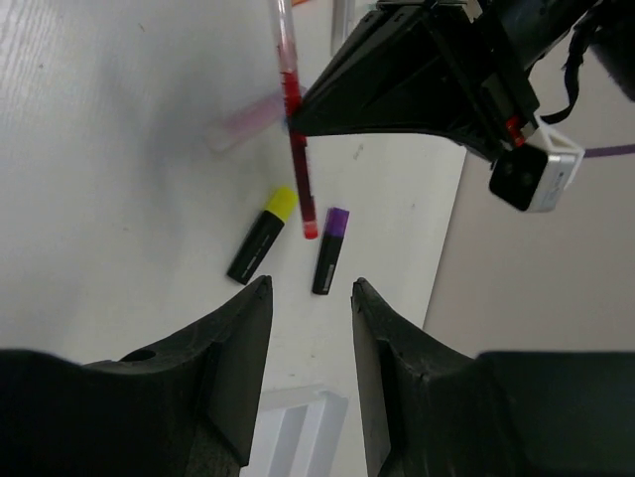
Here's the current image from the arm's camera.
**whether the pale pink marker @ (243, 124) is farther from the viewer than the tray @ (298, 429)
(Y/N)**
N

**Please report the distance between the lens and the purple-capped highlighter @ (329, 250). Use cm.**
Looks like 45.9 cm.

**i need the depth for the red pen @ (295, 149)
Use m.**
Roughly 0.217 m from the viewpoint.

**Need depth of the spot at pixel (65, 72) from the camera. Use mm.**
That's 247 mm.

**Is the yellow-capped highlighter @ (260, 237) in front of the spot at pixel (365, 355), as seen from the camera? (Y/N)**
N

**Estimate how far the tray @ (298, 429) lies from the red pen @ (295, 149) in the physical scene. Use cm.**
Looks like 35.9 cm.

